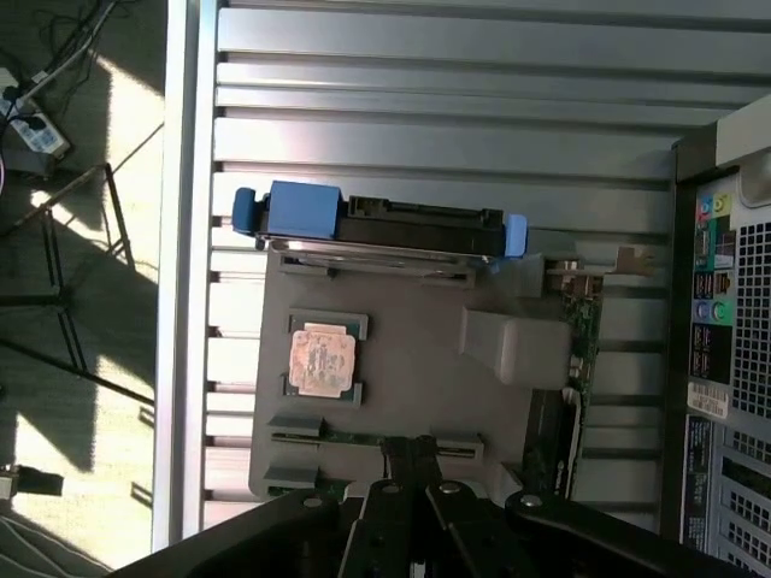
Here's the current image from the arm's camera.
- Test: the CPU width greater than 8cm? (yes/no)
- No.
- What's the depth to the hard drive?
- 18.9cm.
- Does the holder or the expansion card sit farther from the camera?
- The holder.
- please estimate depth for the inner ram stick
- 32.3cm.
